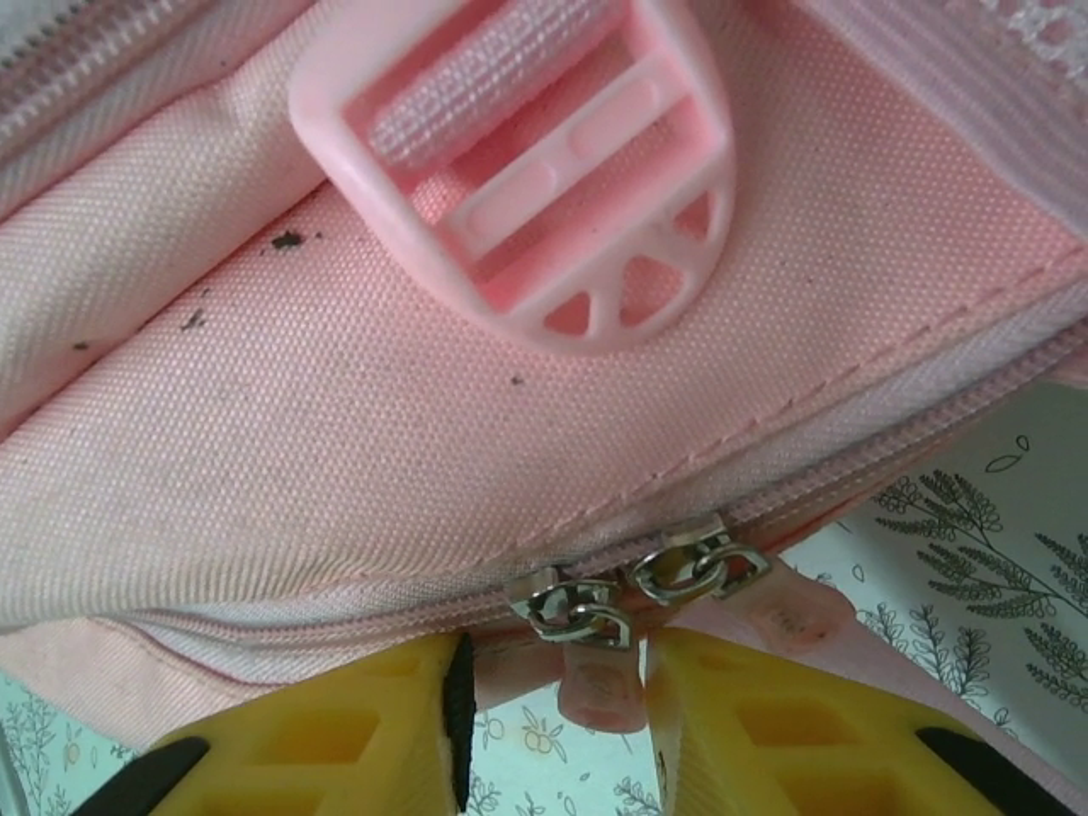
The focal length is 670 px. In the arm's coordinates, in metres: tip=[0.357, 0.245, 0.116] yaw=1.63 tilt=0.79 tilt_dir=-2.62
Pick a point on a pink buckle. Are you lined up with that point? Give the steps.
Pink buckle: pixel (544, 187)
Spot straight below the gripper: (559, 659)
Error right in the image ≈ 0.020 m (as if seen from straight overhead; perspective puts the point's pixel left of the landing spot)
Error up in the image ≈ 0.044 m
Image right, in the arm's axes = (cos(yaw), sin(yaw)) = (cos(1.63), sin(1.63)) = (-0.059, 0.998)
Image up, in the arm's axes = (-sin(yaw), cos(yaw)) = (-0.998, -0.059)
Move = error right * image right + error up * image up = 0.020 * (-0.059, 0.998) + 0.044 * (-0.998, -0.059) = (-0.045, 0.017) m
Target = tip + move = (0.357, 0.245) + (-0.045, 0.017) = (0.312, 0.262) m
Length of the move = sqrt((-0.045)^2 + 0.017^2) = 0.048 m
Lined up (within 0.02 m)? 0.048 >= 0.02, so no
